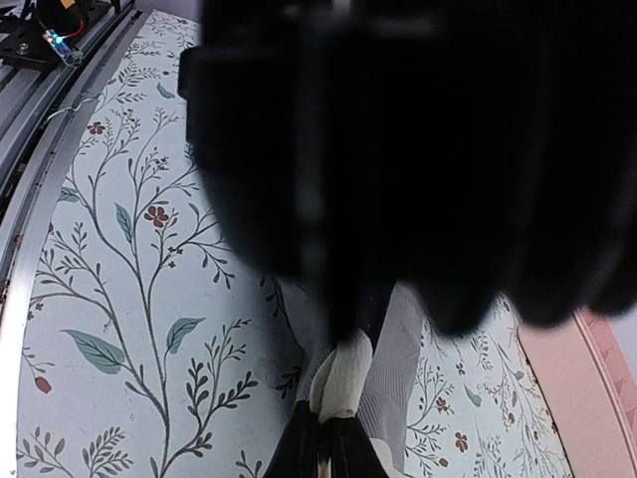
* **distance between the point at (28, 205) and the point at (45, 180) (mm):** 23
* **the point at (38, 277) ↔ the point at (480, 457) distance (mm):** 323
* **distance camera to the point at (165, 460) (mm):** 117
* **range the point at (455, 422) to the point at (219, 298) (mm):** 200
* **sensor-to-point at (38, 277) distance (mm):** 129
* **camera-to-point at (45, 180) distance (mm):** 161
